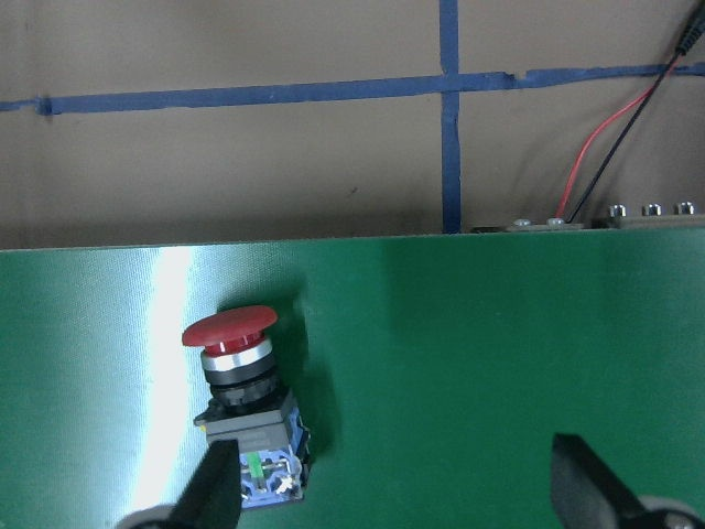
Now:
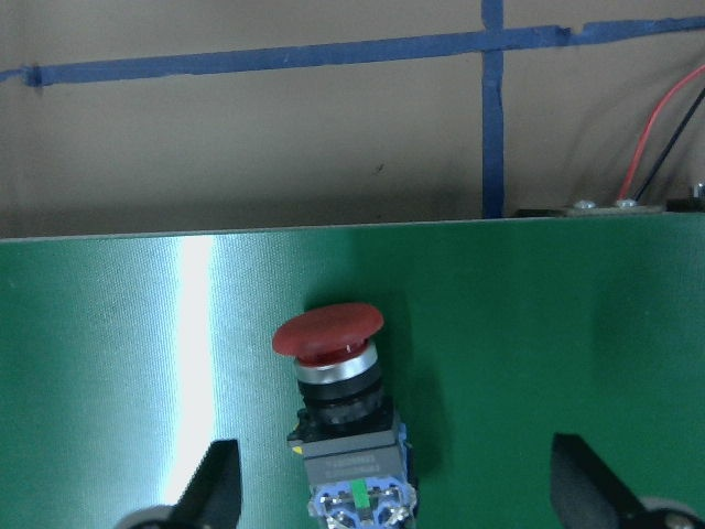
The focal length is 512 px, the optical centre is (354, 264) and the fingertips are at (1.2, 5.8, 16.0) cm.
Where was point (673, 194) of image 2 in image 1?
[601, 214]
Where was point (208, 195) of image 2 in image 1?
[199, 213]
